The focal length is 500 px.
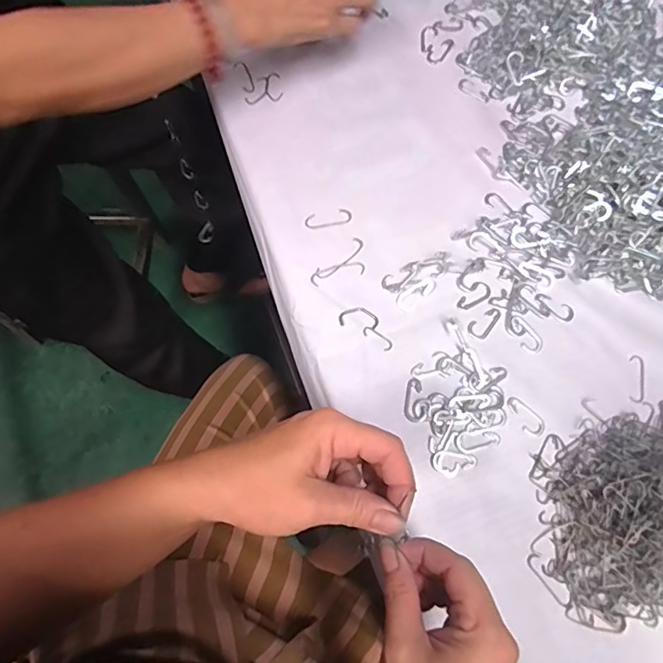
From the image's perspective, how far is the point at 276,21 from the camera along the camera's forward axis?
44.2cm

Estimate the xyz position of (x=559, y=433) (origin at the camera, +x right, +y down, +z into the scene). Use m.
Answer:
(0.190, 0.086, 0.414)

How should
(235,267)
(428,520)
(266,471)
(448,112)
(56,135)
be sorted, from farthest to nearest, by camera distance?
1. (235,267)
2. (56,135)
3. (448,112)
4. (428,520)
5. (266,471)

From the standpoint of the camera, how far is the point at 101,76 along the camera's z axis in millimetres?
387

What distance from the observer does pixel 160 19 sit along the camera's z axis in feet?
1.298

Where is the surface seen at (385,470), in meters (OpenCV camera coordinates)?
(0.030, 0.078, 0.277)

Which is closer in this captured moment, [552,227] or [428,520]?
[428,520]

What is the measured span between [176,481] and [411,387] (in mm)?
220

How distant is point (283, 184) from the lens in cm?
48.6

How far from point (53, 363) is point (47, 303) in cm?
55.2

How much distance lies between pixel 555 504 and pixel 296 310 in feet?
0.874

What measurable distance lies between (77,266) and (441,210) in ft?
1.632

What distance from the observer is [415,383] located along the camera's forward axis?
42.4 centimetres

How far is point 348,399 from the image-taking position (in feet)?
1.374

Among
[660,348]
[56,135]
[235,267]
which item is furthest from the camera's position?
[235,267]

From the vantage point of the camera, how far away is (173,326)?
85.2 cm

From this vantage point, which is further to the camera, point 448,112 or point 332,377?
point 448,112

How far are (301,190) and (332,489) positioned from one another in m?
0.311

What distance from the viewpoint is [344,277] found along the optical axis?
455 mm

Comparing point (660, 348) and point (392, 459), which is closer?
point (392, 459)

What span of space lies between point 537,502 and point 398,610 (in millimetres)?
177

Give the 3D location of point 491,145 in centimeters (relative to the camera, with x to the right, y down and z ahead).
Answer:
(16.2, -18.8, 50.2)

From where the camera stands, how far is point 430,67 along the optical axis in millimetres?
538
